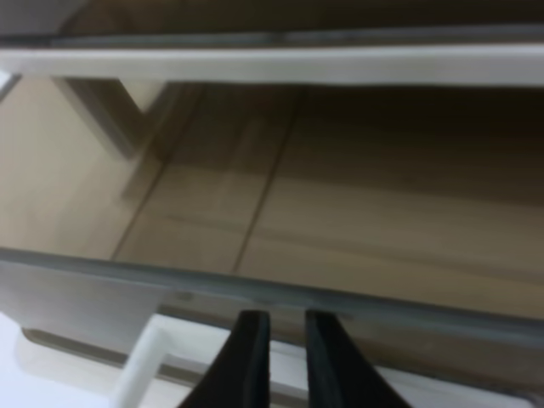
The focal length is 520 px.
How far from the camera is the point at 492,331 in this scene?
3.93 inches

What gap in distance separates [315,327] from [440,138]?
15.0cm

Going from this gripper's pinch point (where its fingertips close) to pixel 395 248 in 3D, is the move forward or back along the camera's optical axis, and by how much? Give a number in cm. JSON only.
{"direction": "forward", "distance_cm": 8.4}

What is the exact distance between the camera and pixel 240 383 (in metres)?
0.086

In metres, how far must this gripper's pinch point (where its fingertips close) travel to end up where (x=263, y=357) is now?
0.018

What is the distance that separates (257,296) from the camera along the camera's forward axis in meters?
0.118

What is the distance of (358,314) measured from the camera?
109 mm

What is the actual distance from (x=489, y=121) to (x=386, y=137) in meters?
0.044

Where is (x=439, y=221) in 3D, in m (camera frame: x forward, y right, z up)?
(0.206, 0.066, -0.007)

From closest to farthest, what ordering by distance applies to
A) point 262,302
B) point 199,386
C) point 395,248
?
point 199,386 → point 262,302 → point 395,248

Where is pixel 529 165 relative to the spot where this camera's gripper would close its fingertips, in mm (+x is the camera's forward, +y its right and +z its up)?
(91, 100, 46)

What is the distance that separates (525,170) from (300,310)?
0.456ft

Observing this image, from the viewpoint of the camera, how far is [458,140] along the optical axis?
0.226 meters

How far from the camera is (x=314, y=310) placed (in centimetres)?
11.4

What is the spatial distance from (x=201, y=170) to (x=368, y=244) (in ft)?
0.307

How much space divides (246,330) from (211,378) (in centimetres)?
1.8

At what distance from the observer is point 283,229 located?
0.224m

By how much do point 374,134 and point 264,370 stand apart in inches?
6.23

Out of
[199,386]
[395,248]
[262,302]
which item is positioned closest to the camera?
[199,386]

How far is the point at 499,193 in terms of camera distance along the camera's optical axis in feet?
0.678

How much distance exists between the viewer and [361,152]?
0.237 m

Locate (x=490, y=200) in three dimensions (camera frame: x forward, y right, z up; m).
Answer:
(0.206, 0.085, 0.002)

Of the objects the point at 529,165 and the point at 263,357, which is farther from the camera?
the point at 529,165

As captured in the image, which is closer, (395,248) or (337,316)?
(337,316)

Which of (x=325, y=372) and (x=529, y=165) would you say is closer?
(x=325, y=372)

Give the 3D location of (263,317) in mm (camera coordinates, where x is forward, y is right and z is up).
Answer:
(111, -2, -24)
